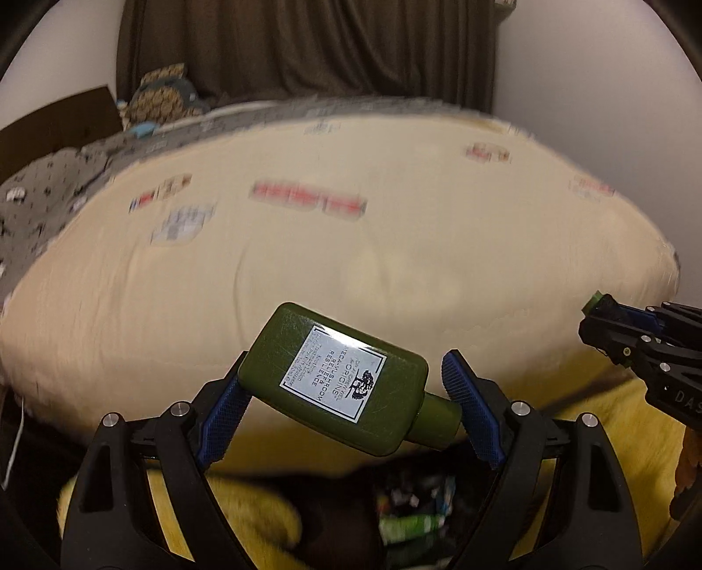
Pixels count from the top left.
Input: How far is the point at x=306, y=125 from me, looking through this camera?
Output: About 21.8 inches
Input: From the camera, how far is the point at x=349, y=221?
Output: About 9.2 inches
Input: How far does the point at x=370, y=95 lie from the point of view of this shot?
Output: About 53.2 inches
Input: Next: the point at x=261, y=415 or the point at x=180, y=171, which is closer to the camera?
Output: The point at x=261, y=415
